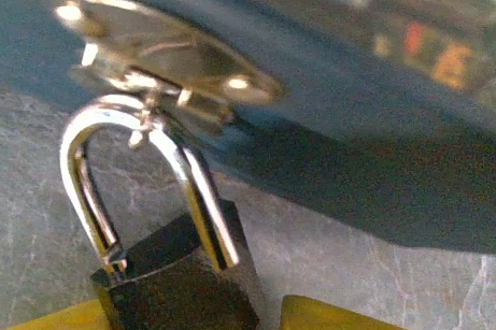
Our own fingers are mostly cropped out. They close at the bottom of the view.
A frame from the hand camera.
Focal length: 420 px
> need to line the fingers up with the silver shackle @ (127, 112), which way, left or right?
left
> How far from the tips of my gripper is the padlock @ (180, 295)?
~2.2 cm
